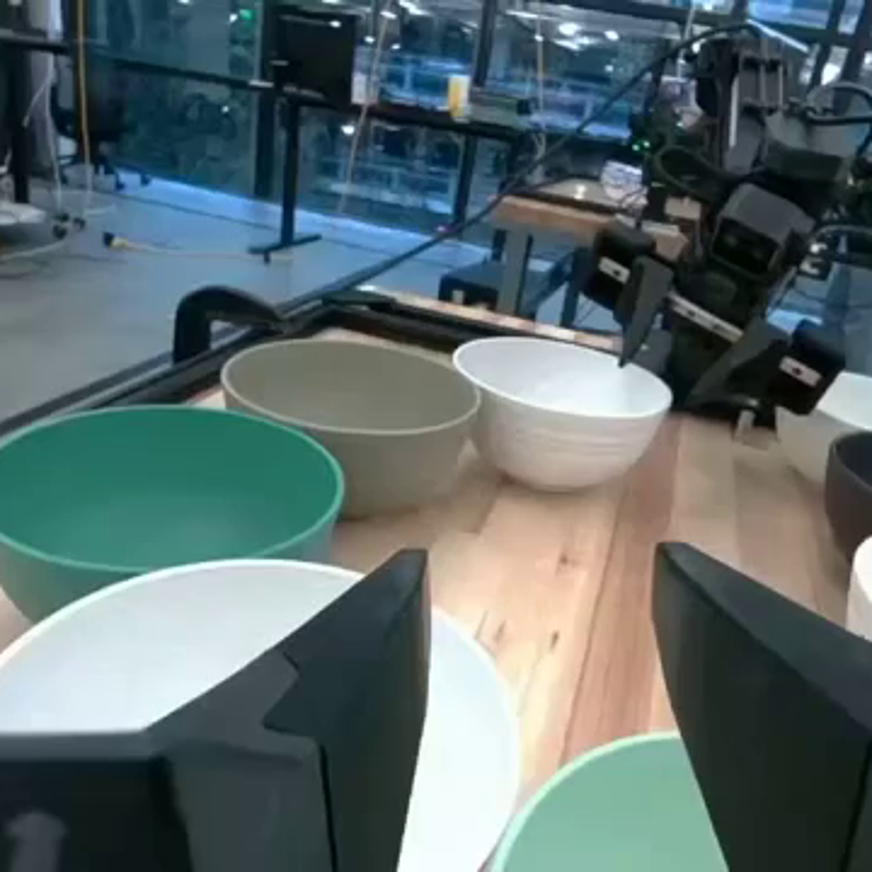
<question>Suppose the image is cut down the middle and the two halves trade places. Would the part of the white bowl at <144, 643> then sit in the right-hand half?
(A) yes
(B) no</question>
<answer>(A)</answer>
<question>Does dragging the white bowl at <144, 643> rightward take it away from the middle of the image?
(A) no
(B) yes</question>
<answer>(A)</answer>
